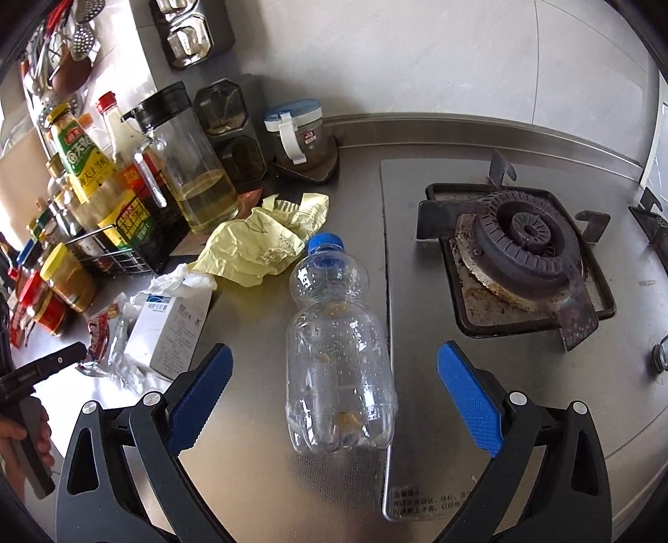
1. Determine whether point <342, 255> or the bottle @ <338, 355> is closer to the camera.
bottle @ <338, 355>
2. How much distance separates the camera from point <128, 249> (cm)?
24.5
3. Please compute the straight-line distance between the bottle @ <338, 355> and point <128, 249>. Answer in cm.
29.5
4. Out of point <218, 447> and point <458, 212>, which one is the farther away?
point <458, 212>
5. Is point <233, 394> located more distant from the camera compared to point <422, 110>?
No
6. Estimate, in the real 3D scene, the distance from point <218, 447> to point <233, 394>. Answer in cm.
4.6
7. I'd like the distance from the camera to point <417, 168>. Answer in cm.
30.6
